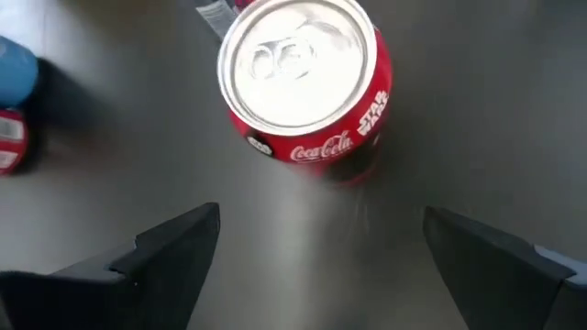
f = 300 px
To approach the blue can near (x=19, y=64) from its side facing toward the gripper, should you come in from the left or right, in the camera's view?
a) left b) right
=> b
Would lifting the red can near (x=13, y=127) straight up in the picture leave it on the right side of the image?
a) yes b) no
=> b
